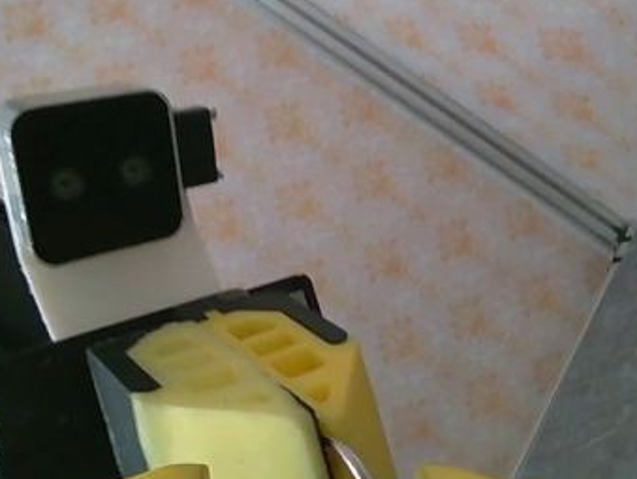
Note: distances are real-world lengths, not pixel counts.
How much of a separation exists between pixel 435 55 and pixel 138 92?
2.213ft

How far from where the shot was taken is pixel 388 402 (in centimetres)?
84.2

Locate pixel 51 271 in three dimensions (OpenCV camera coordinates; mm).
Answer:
(-70, 8, 191)

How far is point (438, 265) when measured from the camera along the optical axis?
2.879 feet

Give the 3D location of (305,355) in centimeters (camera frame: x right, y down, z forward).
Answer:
(-0.3, 2.5, 16.1)

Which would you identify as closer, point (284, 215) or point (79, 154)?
point (79, 154)

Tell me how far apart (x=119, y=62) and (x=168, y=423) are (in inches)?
29.70

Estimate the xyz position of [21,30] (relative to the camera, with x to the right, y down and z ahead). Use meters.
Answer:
(-0.332, -0.233, 0.809)

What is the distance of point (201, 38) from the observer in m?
0.852

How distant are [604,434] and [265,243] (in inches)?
15.71

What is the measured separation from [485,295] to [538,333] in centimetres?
8.1

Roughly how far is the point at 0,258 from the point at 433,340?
66.8cm

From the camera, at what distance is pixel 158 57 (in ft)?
2.752

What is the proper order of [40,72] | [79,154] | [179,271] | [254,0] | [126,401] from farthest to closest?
[254,0], [40,72], [179,271], [79,154], [126,401]

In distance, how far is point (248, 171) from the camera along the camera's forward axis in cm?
84.3

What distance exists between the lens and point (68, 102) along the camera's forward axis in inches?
7.14

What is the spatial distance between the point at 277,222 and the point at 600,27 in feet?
1.295

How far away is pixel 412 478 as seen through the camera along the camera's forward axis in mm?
836

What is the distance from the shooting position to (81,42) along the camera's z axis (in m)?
0.822

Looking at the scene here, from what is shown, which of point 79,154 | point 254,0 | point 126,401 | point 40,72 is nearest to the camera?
point 126,401

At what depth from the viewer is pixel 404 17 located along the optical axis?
31.01 inches

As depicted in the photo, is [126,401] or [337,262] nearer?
[126,401]

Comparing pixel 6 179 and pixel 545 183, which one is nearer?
pixel 6 179
